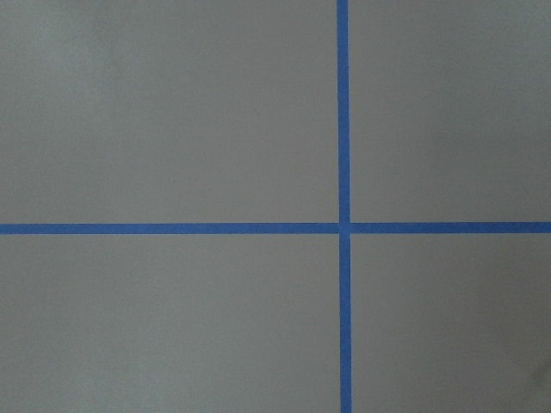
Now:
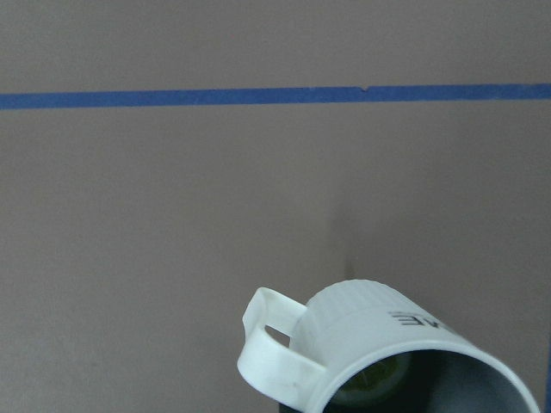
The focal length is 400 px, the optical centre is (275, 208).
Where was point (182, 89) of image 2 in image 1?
[526, 221]
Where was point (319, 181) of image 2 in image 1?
out of view
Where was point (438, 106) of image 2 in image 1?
out of view
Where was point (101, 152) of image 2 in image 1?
[458, 269]
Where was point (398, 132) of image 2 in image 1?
out of view
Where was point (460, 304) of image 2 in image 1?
out of view
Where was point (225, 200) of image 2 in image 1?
out of view
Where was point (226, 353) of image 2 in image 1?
out of view
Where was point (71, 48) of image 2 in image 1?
[438, 190]
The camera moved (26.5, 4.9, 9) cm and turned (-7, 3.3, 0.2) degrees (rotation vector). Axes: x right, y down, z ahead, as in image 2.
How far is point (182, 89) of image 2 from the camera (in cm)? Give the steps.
Match in image 1: (526, 221)
Lens distortion: small
Corrected for the turn = (526, 221) rotated by (7, -3.3, -0.2) degrees = (496, 172)
Shift in x = 496 - 182 = 314 px
Pixels from centre = 496 - 275 = 221 px
Depth = (focal length * move right - pixels from centre * move ahead) / shift = (400 * 26.5 - 221 * 9) / 314 = (10600 - 1989) / 314 = 8611 / 314 = 27.4 cm
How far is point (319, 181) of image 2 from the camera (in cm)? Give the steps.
Match in image 1: out of view, so can't triangulate
Depth ~ 27.8 cm
